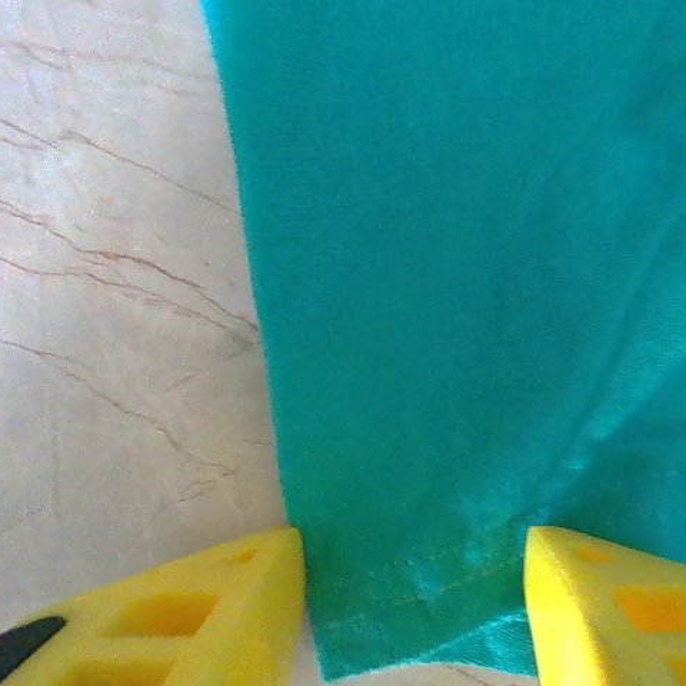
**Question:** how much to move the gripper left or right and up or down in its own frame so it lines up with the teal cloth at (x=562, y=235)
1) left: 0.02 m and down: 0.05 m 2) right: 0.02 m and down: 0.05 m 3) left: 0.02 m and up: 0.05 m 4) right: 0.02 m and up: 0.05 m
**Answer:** 4

